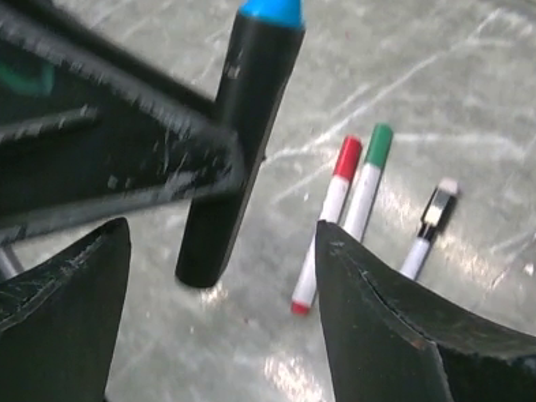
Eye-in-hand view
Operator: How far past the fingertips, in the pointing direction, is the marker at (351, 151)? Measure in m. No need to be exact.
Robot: 0.16 m along the approach axis.
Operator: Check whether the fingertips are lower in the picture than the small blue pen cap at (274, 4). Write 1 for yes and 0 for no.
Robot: 1.
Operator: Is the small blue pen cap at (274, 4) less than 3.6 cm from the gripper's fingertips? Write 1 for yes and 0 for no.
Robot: 0
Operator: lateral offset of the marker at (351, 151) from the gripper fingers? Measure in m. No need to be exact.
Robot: Probably 0.08 m right.
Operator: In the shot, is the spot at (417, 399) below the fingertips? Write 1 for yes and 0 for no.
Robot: 1.
